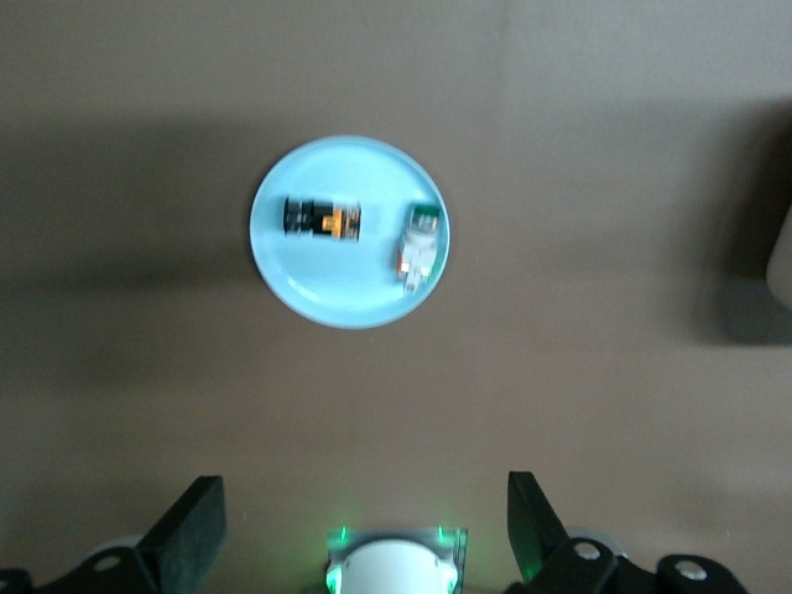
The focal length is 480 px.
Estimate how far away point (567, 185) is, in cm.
44.1
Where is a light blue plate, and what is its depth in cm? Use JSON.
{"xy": [342, 284], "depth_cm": 47.9}
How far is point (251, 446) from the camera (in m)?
0.58
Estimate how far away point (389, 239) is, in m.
0.46
